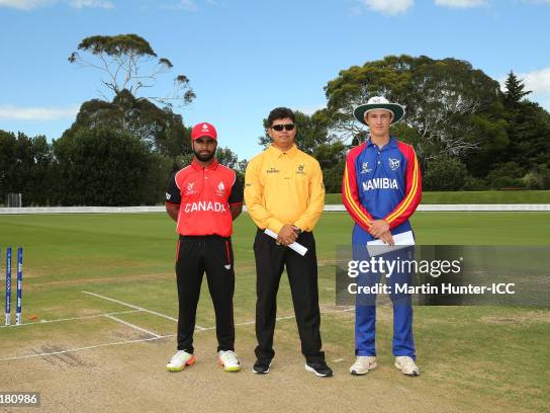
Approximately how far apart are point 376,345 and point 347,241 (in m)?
13.4

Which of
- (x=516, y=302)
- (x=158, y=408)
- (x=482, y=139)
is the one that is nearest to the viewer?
(x=158, y=408)

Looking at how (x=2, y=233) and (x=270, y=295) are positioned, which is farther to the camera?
(x=2, y=233)

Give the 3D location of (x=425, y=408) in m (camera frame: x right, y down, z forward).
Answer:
(1.06, 1.42, 4.14)

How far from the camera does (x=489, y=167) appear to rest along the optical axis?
224 feet

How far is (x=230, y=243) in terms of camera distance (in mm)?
5414

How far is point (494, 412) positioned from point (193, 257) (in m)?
2.74

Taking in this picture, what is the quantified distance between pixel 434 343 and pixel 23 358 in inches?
157

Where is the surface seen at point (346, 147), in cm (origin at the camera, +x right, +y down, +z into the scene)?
(824, -684, 6818)

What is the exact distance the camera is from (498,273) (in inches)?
441

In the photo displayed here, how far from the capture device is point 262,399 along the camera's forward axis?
4356 millimetres

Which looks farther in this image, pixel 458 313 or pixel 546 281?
pixel 546 281

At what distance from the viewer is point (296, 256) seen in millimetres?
5092

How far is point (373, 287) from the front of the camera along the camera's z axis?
5180 mm

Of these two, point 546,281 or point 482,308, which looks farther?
point 546,281

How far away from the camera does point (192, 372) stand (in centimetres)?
508

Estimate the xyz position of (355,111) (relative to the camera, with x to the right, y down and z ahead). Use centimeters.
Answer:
(77, -90, 564)

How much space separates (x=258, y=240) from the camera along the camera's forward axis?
5150mm

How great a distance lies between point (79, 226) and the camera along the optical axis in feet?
96.8

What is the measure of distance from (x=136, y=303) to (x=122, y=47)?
64930mm

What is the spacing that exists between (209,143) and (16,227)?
26.3m

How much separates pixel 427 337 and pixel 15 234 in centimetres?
2131

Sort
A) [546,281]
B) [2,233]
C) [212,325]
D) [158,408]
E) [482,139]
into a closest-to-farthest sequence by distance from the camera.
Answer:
1. [158,408]
2. [212,325]
3. [546,281]
4. [2,233]
5. [482,139]
